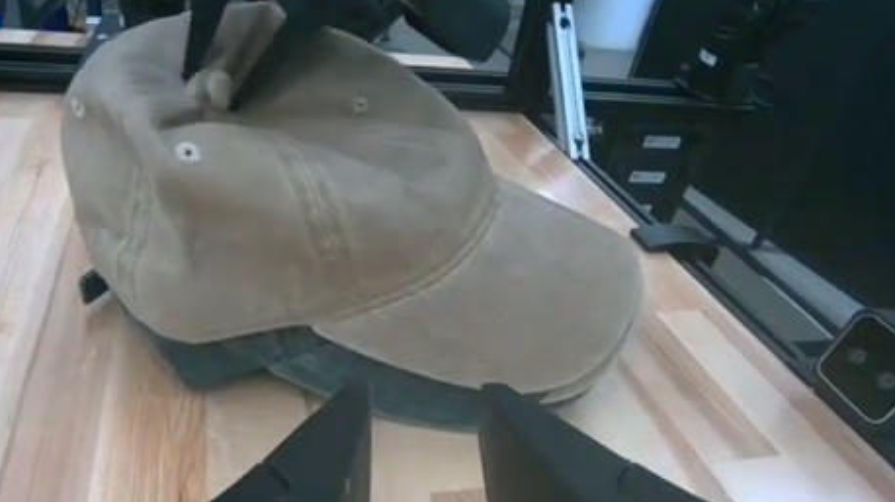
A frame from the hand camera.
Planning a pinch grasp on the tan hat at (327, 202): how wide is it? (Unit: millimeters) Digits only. 134
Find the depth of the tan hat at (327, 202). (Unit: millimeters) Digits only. 233
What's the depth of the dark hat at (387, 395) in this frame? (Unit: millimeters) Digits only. 283
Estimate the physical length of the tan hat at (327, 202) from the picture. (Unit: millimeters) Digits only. 265
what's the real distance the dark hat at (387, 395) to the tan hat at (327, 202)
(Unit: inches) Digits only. 3.8
